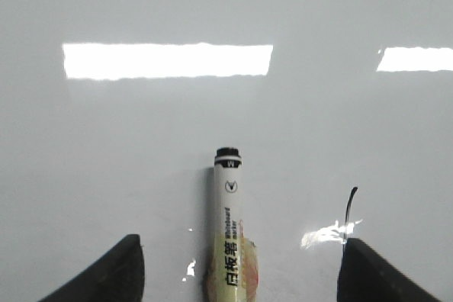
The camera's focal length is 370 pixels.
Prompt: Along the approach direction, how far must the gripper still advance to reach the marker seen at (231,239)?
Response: Roughly 6.3 cm

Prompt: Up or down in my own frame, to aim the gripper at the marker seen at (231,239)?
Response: Down

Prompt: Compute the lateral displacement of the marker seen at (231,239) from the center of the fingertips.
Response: Left: 0.5 cm

